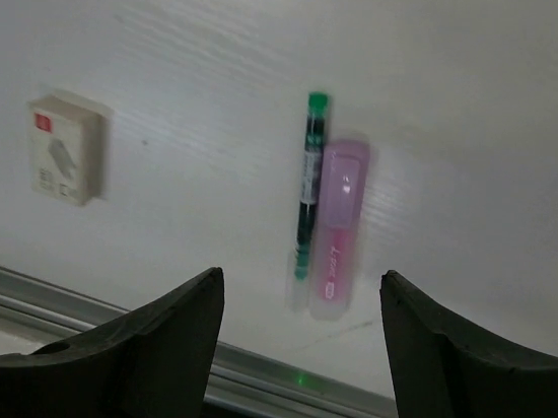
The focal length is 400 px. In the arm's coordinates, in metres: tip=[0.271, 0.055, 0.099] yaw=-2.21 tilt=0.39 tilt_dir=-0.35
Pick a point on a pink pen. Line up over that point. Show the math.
Pink pen: pixel (346, 157)
Where the gripper would land: (323, 194)
Error right in the image ≈ 0.012 m
Error up in the image ≈ 0.021 m
Image right, in the arm's axes = (cos(yaw), sin(yaw)) = (cos(-2.21), sin(-2.21)) = (-0.597, -0.803)
Image up, in the arm's axes = (-sin(yaw), cos(yaw)) = (0.803, -0.597)
Move = error right × image right + error up × image up = 0.012 × (-0.597, -0.803) + 0.021 × (0.803, -0.597) = (0.010, -0.022) m
New position = tip + move = (0.271, 0.055) + (0.010, -0.022) = (0.281, 0.033) m
Length of the move = √(0.010² + (-0.022)²) = 0.024 m
Already lined up (within 0.02 m)? 0.024 ≥ 0.02, so no
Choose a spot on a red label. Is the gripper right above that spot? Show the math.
Red label: pixel (42, 122)
Where the gripper would land: (323, 194)
Error right in the image ≈ -0.149 m
Error up in the image ≈ 0.038 m
Image right, in the arm's axes = (cos(yaw), sin(yaw)) = (cos(-2.21), sin(-2.21)) = (-0.597, -0.803)
Image up, in the arm's axes = (-sin(yaw), cos(yaw)) = (0.803, -0.597)
Move = error right × image right + error up × image up = -0.149 × (-0.597, -0.803) + 0.038 × (0.803, -0.597) = (0.119, 0.097) m
New position = tip + move = (0.271, 0.055) + (0.119, 0.097) = (0.390, 0.152) m
Length of the move = √(0.119² + 0.097²) = 0.154 m
Lined up (within 0.02 m)? 0.154 ≥ 0.02, so no
